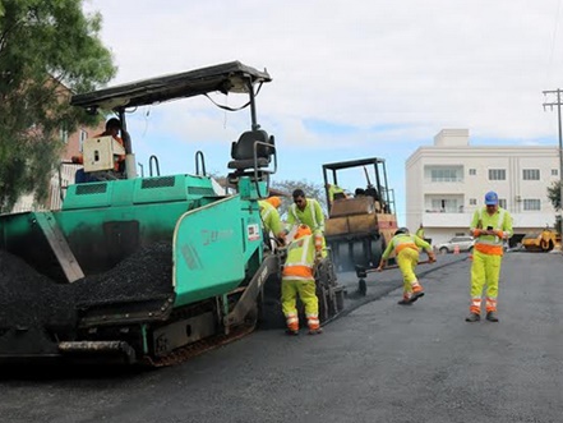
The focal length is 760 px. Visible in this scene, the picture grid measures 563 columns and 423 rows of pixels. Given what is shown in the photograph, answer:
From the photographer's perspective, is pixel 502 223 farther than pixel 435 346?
Yes

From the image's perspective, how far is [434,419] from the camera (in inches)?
190

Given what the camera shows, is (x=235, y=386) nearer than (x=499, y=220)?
Yes

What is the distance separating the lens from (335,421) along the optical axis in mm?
4790

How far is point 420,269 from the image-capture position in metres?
19.6

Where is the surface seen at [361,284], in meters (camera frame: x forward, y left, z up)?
(12.51, -1.31, -1.19)

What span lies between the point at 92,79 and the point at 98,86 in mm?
180

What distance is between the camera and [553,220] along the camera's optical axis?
65.9 m

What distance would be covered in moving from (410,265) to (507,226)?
2354mm

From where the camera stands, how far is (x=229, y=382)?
602 centimetres

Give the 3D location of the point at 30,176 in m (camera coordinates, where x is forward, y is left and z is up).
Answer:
(9.92, 3.33, 0.46)

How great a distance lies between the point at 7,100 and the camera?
9014 millimetres

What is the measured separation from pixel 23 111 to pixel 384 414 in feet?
20.3

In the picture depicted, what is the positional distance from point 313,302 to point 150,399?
339 centimetres

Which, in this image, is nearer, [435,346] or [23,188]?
[435,346]

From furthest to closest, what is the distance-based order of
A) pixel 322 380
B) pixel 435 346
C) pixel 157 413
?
pixel 435 346 > pixel 322 380 > pixel 157 413

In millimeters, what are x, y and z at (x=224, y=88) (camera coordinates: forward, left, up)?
(7610, 576, 1227)

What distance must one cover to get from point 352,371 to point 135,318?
1.88 m

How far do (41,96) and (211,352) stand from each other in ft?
13.6

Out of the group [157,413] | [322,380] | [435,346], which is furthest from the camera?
[435,346]

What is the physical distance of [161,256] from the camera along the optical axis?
6244mm

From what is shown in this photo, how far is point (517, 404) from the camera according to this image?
525 cm

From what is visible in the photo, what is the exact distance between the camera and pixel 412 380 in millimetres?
5977
